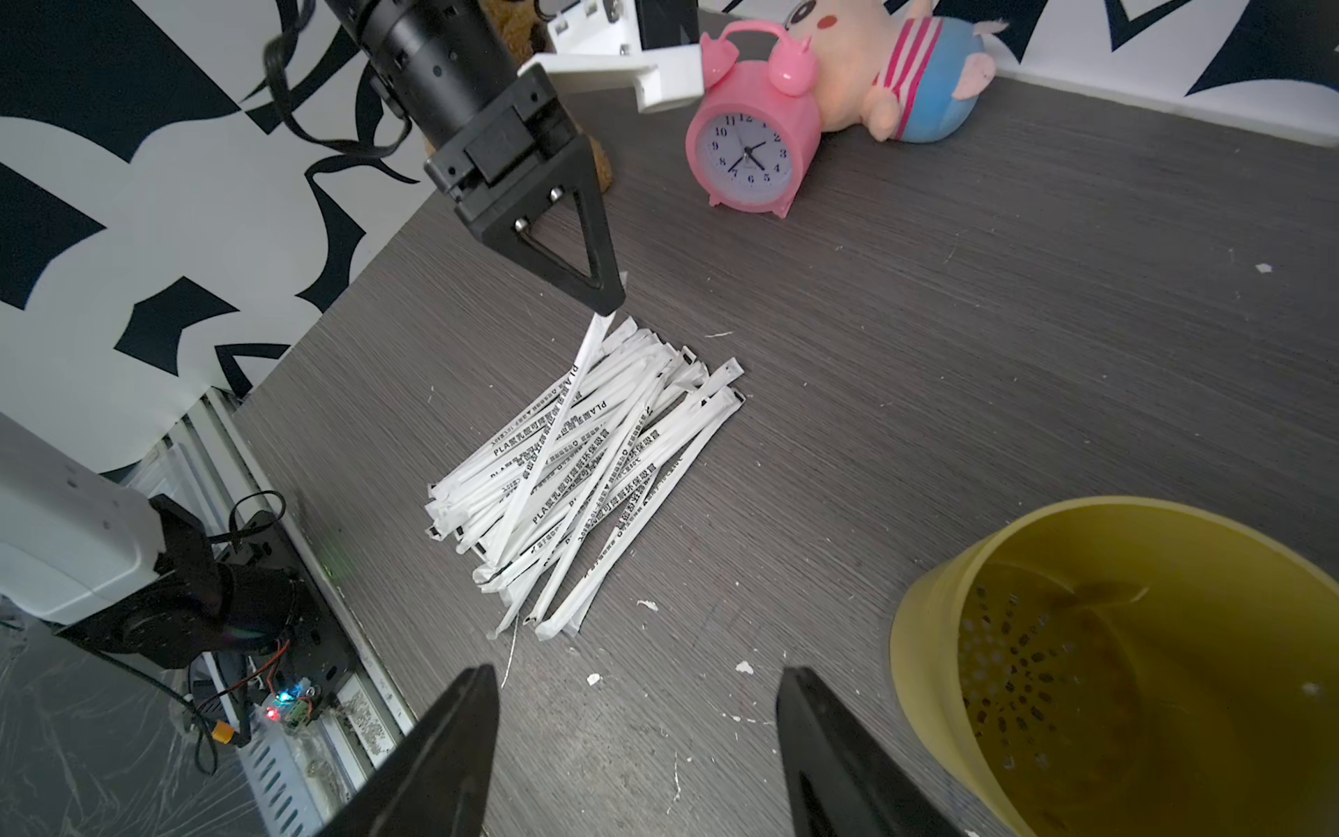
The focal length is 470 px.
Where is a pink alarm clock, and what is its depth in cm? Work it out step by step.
Pixel: (755, 129)
Opposite edges: (699, 108), (820, 126)
Size in the image = √((820 − 699)² + (126 − 108)²) = 122 px
Physical size ≈ 9.4 cm
Depth = focal length × physical size / size in the image = 470 × 9.4 / 122 = 36.2 cm
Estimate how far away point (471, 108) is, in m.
0.22
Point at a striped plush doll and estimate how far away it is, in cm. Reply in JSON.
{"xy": [904, 71], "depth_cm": 35.9}
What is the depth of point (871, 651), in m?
0.29
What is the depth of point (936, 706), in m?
0.17
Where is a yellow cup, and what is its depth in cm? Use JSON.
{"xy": [1118, 649], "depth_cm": 24.4}
